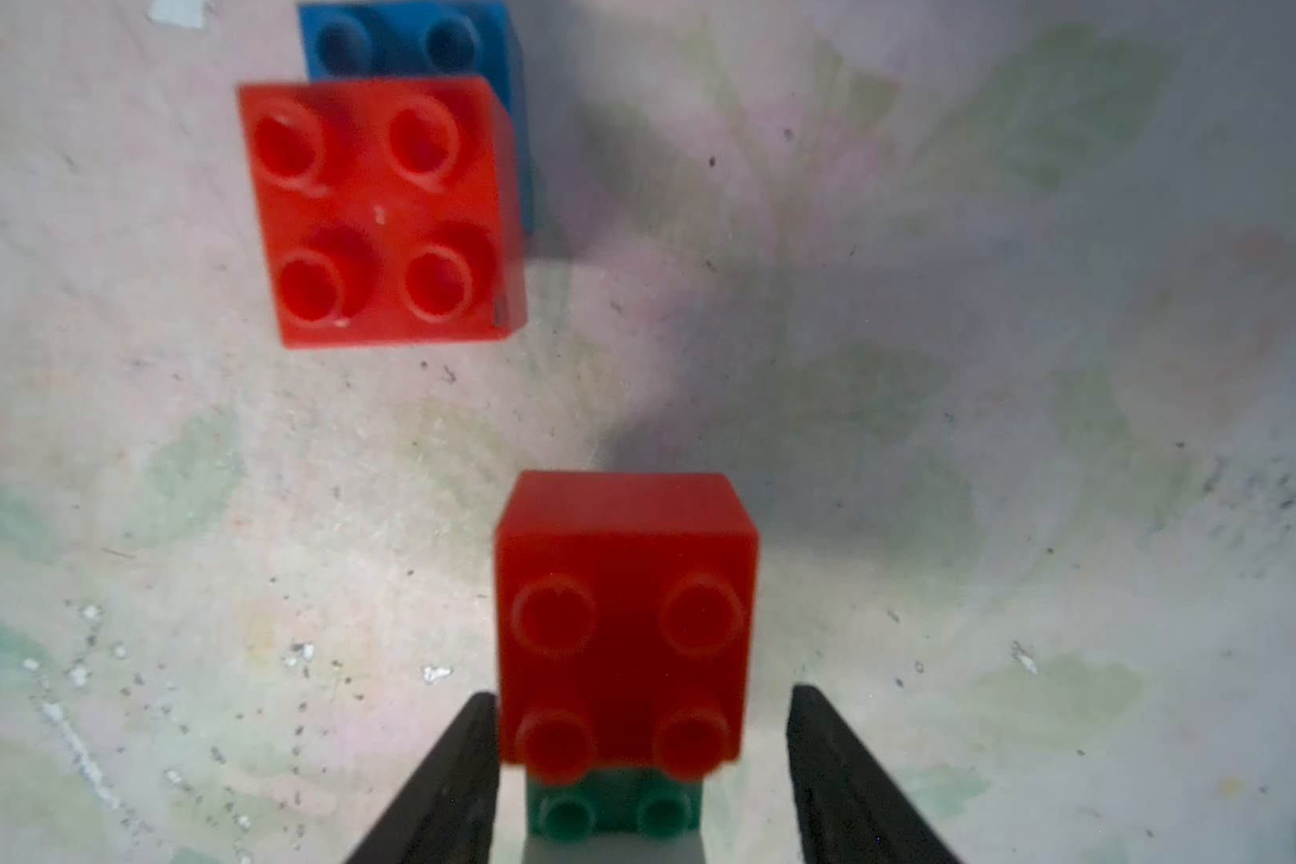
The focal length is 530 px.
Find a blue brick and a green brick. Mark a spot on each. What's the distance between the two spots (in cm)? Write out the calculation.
Blue brick: at (416, 37), depth: about 8.1 cm
Green brick: at (621, 799), depth: about 8.9 cm
Offset in the image plane: about 11.8 cm
Depth offset = 8.9 - 8.1 = 0.8 cm
Total distance = sqrt(offset in the image plane^2 + depth offset^2) = sqrt(11.8^2 + 0.8^2) = 11.8 cm
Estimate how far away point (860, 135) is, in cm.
10.9
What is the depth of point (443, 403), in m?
0.116
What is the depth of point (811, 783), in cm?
8.1
